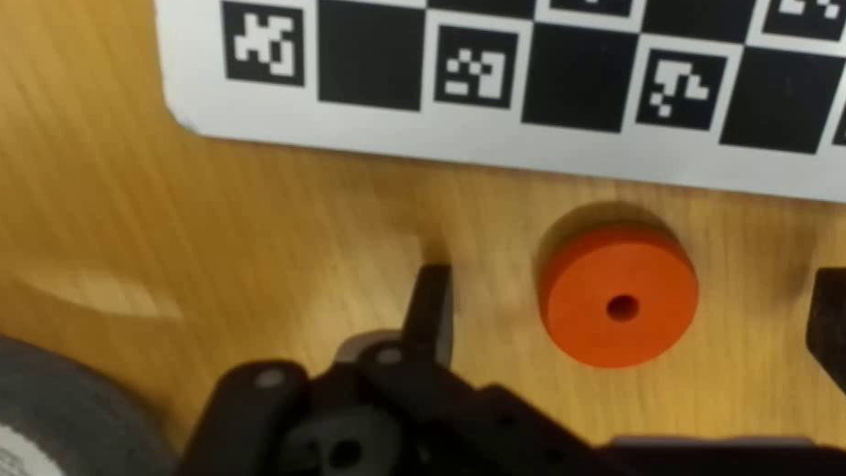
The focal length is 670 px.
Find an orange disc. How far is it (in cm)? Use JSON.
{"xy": [620, 286], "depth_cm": 15.3}
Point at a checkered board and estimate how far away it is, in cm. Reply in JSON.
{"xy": [701, 26], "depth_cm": 12.5}
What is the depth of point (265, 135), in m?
0.135
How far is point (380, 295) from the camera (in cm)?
16.2
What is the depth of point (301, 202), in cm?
15.1
